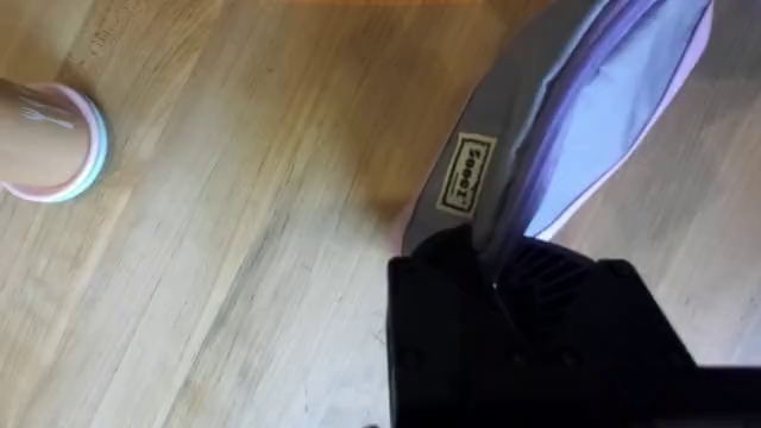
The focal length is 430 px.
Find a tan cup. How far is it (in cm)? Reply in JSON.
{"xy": [43, 123], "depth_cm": 25.2}
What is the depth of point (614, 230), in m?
0.25
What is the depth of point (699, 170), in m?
0.25
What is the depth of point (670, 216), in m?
0.25
